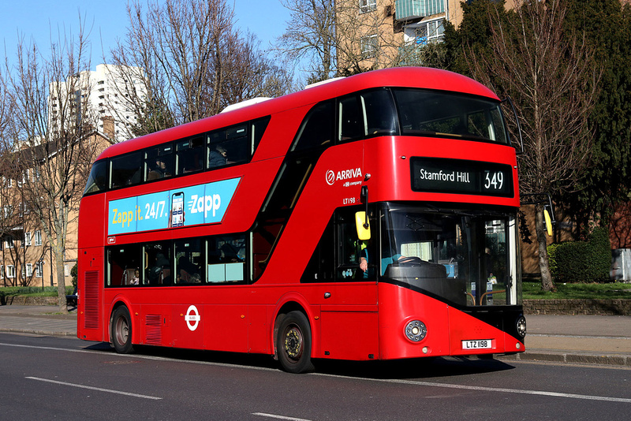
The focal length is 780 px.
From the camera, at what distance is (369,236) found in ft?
33.8

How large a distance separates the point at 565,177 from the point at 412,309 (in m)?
20.8

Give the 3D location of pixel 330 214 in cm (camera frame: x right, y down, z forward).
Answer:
(22, 6, 1164)

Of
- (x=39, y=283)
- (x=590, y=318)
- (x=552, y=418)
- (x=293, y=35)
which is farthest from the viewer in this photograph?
(x=39, y=283)

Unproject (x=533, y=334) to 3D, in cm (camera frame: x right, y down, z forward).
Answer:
(464, 264, 1653)

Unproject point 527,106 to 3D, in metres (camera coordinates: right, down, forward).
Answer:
(7.45, -3.68, 27.36)

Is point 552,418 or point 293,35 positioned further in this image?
point 293,35

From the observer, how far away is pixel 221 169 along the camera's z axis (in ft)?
46.7

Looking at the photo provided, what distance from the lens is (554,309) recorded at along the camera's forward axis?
2233 cm

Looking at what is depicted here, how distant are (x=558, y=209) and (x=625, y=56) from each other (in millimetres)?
6944

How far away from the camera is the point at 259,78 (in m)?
36.9

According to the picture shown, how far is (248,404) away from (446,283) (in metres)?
3.38

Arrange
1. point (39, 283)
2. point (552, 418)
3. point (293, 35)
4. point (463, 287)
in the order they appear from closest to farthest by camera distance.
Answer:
1. point (552, 418)
2. point (463, 287)
3. point (293, 35)
4. point (39, 283)

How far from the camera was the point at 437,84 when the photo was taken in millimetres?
11445

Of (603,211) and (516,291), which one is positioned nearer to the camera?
(516,291)

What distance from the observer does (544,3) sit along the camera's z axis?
29.0m

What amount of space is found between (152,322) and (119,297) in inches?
64.1

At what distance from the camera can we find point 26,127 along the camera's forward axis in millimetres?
34281

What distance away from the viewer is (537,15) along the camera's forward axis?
27500mm

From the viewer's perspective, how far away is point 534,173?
26.5 metres

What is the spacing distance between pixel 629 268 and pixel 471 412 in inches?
1040

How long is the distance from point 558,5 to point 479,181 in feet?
62.5

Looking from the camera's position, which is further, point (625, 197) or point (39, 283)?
point (39, 283)
